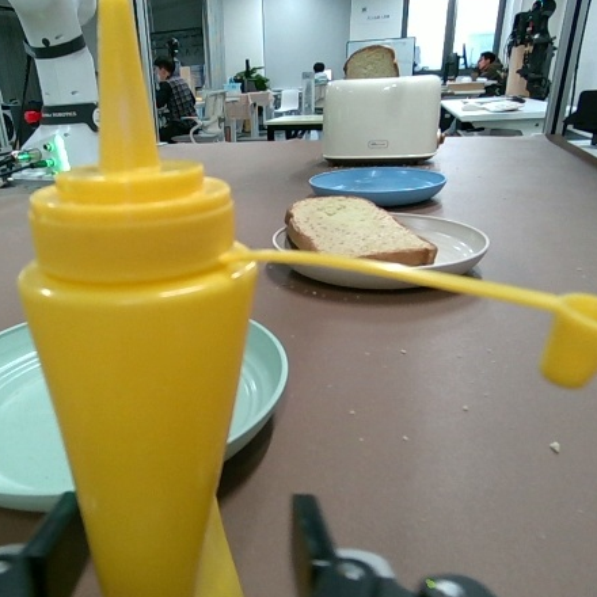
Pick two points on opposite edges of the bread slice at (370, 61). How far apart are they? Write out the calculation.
Actual size ≈ 10.6 cm
Edges: (346, 61), (396, 61)
Size in pixels = 396 - 346 = 50 px
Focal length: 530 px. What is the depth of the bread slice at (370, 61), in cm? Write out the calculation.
Distance from the camera = focal length · actual size / size in pixels = 530 · 10.6 / 50 = 112.4 cm
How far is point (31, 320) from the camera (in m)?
0.094
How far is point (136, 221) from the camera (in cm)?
8.4
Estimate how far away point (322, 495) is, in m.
0.230
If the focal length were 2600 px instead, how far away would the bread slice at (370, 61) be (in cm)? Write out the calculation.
Distance from the camera = focal length · actual size / size in pixels = 2600 · 10.6 / 50 = 551.2 cm
